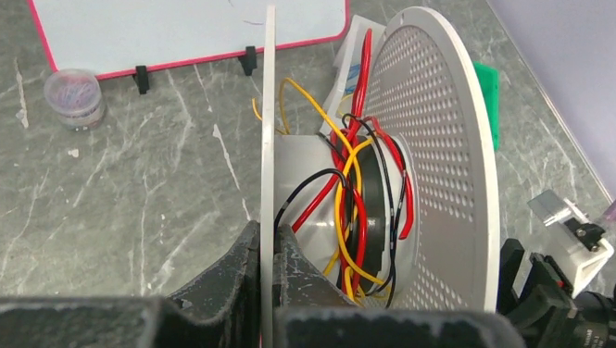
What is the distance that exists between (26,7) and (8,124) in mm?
184

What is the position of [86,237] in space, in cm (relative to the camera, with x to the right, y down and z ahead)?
(-25.5, 7.3, 44.5)

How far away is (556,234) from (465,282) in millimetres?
257

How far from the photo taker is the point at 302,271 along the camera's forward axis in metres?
0.094

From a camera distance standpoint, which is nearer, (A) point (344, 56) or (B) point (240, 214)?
(B) point (240, 214)

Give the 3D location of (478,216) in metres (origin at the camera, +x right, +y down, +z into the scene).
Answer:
(0.049, 0.012, 0.117)

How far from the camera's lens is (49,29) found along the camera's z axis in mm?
455

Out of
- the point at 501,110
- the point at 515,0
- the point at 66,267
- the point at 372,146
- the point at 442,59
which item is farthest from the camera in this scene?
the point at 515,0

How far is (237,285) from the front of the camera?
8.5cm

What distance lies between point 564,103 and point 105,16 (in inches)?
31.64

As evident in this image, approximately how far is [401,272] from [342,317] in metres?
0.133

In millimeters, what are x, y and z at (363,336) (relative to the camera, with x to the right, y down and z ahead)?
(5, 13, 33)

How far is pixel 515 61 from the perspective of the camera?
0.773 metres

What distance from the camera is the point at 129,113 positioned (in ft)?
1.695

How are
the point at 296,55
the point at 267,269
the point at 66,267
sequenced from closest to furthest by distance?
the point at 267,269, the point at 66,267, the point at 296,55

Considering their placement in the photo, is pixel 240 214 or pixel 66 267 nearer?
pixel 66 267

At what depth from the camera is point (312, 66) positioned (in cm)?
63.2

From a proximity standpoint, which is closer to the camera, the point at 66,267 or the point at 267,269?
the point at 267,269

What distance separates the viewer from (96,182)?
0.471 meters

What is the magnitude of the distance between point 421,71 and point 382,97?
1.54 inches

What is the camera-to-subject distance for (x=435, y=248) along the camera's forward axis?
14.1 cm

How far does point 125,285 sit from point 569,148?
74.5 cm

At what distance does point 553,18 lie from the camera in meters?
0.769
